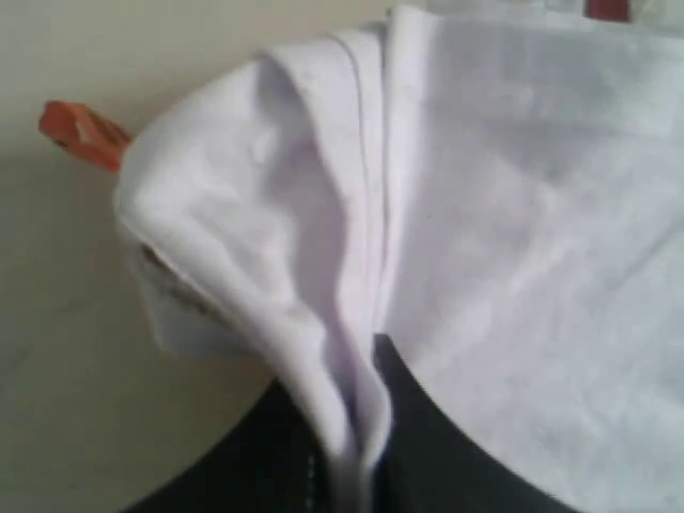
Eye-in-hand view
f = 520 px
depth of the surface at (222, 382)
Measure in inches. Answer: ~5.9 in.
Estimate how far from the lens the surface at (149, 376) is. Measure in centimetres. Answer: ~14.7 cm.
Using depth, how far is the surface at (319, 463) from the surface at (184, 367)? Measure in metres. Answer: ~0.089 m.
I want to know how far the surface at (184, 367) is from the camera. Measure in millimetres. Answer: ~149 mm.
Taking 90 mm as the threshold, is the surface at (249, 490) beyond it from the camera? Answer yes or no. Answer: No.
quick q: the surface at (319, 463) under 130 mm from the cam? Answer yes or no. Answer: Yes.
